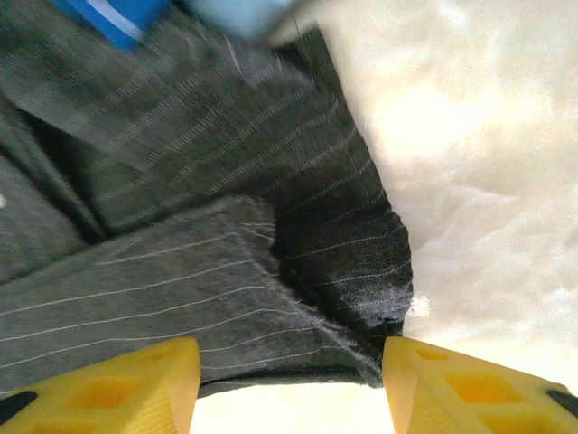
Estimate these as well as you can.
Could you check whether the blue garment near (123,20) is right or left of the gripper in this image?

Left.

Judging by the picture, is the dark charcoal shirt near (191,189) right of the gripper or left of it?

Left.

To put the blue garment near (123,20) at the dark charcoal shirt near (191,189), which way in the frame must it move? Answer with up or down.

Down.

